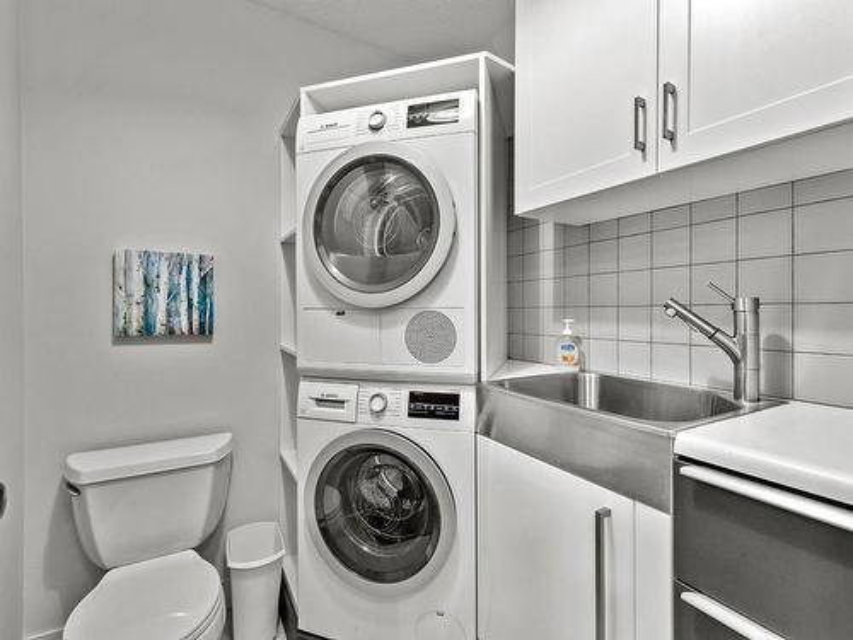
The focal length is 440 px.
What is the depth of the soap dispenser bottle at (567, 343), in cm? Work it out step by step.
Opposite edges: (569, 318), (569, 367)
True span ~ 20.6 cm
Apparent span = 367 - 318 = 49 px
Depth = focal length * true span / apparent span = 440 * 20.6 / 49 = 185.0 cm
